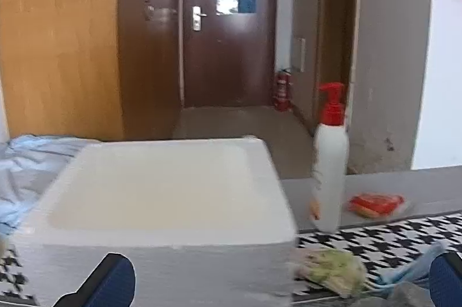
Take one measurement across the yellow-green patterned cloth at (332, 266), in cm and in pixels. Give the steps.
Physical span ≈ 4.7 cm
Edges: (323, 288), (340, 249)
Apparent span = √((340 − 323)² + (288 − 249)²) = 43 px
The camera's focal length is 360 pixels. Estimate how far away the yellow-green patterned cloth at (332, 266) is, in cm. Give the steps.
Distance from the camera = focal length × physical span / apparent span = 360 × 4.7 / 43 = 39.3 cm
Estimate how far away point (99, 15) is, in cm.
119.1
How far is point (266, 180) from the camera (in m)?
0.264
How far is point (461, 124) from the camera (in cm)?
153.5
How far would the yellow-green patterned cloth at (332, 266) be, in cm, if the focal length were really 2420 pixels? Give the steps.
Distance from the camera = focal length × physical span / apparent span = 2420 × 4.7 / 43 = 264.5 cm
